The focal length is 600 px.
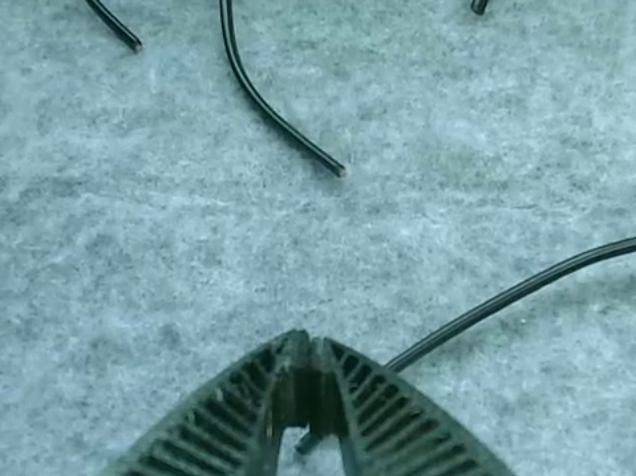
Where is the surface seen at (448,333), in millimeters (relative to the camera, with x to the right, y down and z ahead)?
(33, 24, 149)

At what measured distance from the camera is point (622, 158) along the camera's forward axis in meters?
0.169

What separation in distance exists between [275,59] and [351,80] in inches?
1.07

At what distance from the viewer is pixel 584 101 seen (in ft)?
0.585

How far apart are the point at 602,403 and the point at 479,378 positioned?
29mm

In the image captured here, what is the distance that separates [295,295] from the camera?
163 mm

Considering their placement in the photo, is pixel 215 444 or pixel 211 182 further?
pixel 211 182

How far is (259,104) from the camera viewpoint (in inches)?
7.40

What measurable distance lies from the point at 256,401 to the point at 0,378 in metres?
0.094

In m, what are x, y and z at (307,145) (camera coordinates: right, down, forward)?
(-0.003, -0.028, 0.179)

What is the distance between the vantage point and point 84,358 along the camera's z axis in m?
0.162

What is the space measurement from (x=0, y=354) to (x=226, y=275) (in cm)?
6.2

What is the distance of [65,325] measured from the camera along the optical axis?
167mm

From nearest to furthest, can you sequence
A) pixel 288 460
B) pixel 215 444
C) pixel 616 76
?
pixel 215 444 → pixel 288 460 → pixel 616 76

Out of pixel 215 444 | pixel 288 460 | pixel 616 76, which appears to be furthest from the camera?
pixel 616 76

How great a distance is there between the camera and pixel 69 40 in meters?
0.212

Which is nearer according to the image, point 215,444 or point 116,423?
point 215,444

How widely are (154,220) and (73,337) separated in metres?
0.038

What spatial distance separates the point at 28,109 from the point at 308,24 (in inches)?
3.75

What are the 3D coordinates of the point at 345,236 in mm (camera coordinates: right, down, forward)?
(8, 0, 168)

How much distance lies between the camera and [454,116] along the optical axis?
181 mm

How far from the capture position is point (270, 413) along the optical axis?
10.1 cm
